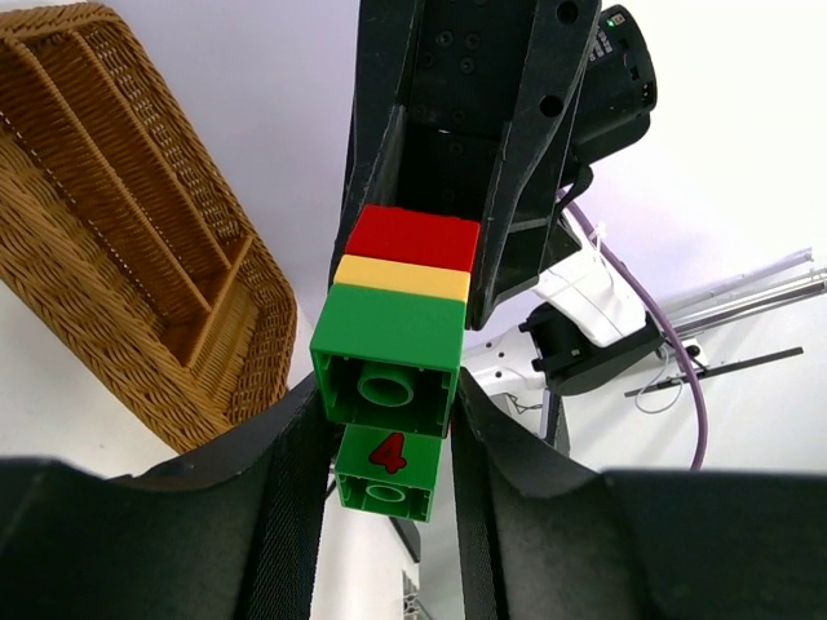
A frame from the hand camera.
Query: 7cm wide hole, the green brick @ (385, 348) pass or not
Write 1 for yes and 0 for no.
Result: 1
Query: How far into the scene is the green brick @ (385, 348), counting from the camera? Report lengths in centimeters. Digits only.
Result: 10.1
